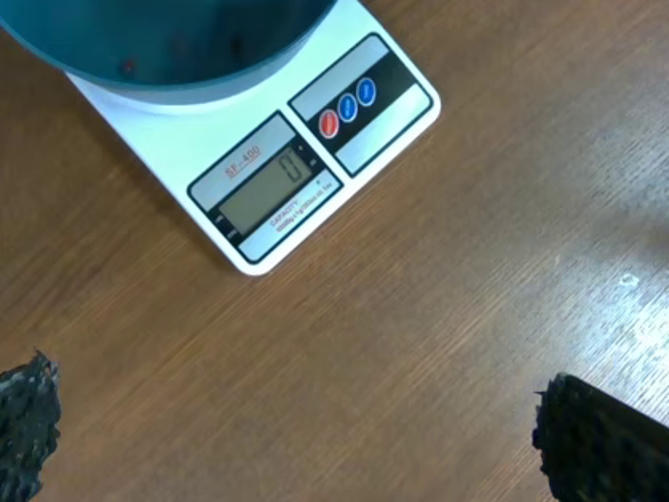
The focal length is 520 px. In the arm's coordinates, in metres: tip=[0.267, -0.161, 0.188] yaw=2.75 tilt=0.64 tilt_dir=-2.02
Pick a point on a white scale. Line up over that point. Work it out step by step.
White scale: pixel (262, 160)
Spot straight below the gripper: (288, 339)
Error right in the picture ≈ -0.016 m
Error up in the picture ≈ 0.096 m
Picture right, in the arm's axes = (cos(yaw), sin(yaw)) = (cos(2.75), sin(2.75)) = (-0.924, 0.382)
Picture up, in the arm's axes = (-sin(yaw), cos(yaw)) = (-0.382, -0.924)
Move = error right × picture right + error up × picture up = -0.016 × (-0.924, 0.382) + 0.096 × (-0.382, -0.924) = (-0.022, -0.095) m
Target = tip + move = (0.267, -0.161) + (-0.022, -0.095) = (0.245, -0.256) m
Length of the move = √((-0.022)² + (-0.095)²) = 0.098 m
Lined up before the move (within 0.02 m)? 0.098 ≥ 0.02, so no
